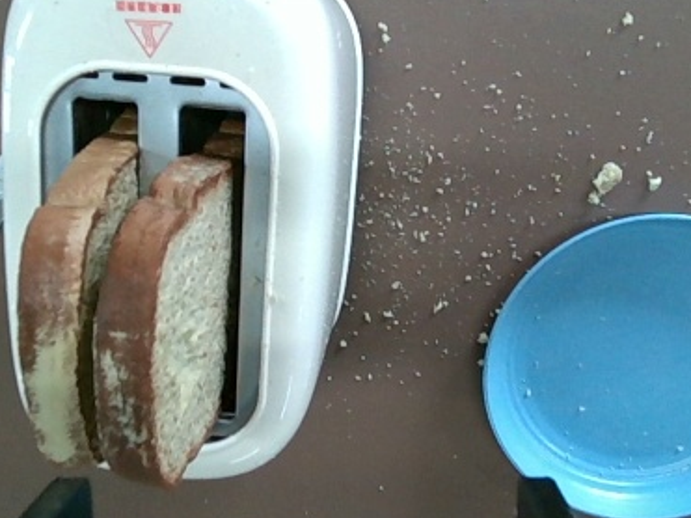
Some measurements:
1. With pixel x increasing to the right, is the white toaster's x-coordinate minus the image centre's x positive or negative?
negative
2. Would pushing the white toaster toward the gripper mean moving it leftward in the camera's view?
no
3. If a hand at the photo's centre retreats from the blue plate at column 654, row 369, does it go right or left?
left
